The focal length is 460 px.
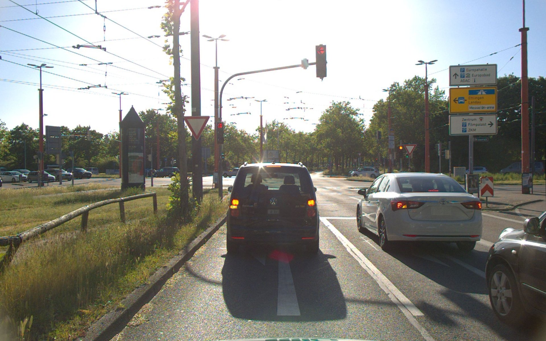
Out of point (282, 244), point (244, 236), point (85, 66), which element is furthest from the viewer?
point (85, 66)

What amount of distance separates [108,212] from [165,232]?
711 centimetres

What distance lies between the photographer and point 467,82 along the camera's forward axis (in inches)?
879

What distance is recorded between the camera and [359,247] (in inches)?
354

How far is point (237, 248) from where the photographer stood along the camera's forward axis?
27.5 ft

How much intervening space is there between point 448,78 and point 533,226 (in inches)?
781

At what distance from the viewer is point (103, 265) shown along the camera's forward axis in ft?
20.3

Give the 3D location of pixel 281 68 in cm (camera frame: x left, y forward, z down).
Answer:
(-13, 1751, -359)

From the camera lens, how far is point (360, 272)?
22.6 feet

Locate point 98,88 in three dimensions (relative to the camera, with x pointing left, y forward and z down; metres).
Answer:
(8.53, 21.87, -3.61)

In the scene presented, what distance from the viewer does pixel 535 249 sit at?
4294mm

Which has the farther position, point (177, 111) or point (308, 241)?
point (177, 111)

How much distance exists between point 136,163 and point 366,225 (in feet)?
71.7

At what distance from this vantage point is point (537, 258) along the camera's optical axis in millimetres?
4242

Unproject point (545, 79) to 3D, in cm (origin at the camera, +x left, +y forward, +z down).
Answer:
(-3784, 6490, -1196)

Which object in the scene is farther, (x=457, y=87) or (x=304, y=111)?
(x=304, y=111)

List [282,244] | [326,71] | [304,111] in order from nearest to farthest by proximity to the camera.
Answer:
[282,244] → [326,71] → [304,111]

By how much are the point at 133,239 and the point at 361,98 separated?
2908cm

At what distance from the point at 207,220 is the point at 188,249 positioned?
4.11 meters

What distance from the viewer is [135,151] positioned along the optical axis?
29.8 meters

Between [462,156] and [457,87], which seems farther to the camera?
[462,156]

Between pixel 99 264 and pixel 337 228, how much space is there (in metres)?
7.04

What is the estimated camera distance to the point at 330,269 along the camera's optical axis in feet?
23.3
